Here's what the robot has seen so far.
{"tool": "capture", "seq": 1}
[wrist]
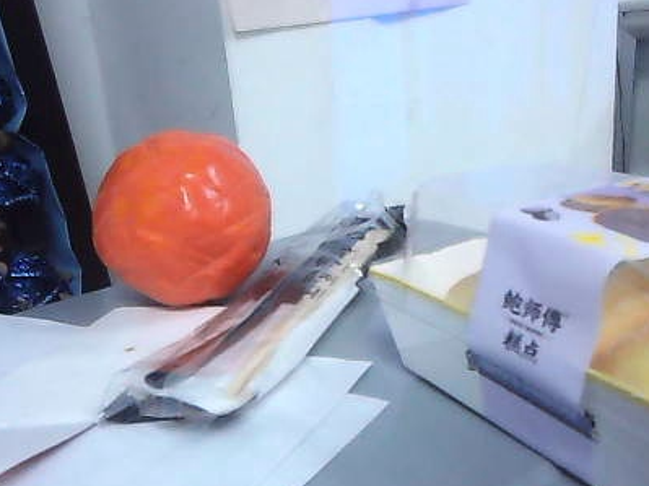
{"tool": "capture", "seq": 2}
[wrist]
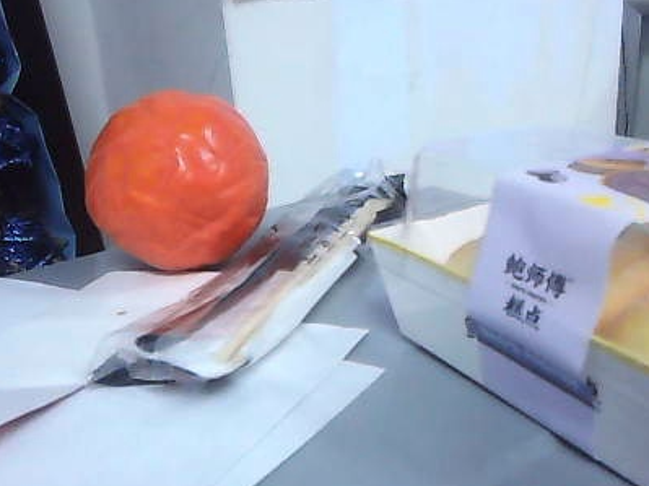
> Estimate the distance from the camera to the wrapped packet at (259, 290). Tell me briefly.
It's 27.0 cm away.
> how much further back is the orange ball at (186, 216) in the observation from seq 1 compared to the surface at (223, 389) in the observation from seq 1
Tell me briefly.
Just about 6.3 cm.
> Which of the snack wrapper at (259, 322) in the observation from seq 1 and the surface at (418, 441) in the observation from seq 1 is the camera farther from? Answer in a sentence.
The snack wrapper at (259, 322) in the observation from seq 1, it's more distant.
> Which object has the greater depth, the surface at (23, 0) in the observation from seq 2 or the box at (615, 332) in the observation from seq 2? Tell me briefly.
It's the surface at (23, 0) in the observation from seq 2.
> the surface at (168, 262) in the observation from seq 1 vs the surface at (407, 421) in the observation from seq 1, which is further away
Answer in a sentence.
That would be the surface at (168, 262) in the observation from seq 1.
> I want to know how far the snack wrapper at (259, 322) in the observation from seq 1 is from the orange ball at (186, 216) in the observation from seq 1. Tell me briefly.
roughly 5.2 cm
